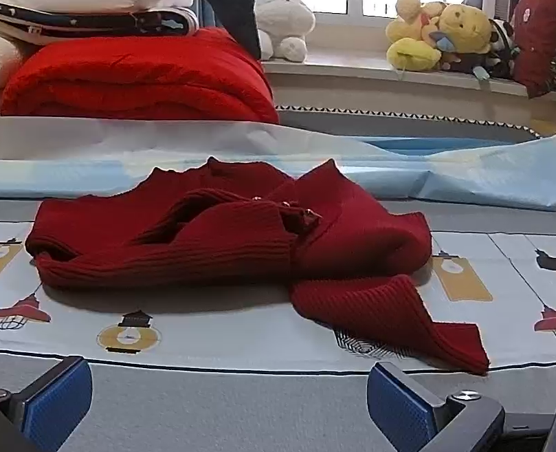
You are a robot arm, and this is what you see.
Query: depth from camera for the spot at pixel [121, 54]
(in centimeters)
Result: 93.8 cm
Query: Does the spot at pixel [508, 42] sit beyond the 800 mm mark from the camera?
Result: Yes
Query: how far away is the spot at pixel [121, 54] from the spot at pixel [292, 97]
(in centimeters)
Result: 64.1 cm
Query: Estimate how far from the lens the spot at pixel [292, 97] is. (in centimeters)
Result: 147.8 cm
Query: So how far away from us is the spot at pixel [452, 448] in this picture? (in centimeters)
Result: 7.4 cm
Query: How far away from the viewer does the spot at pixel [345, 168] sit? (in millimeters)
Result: 917 mm
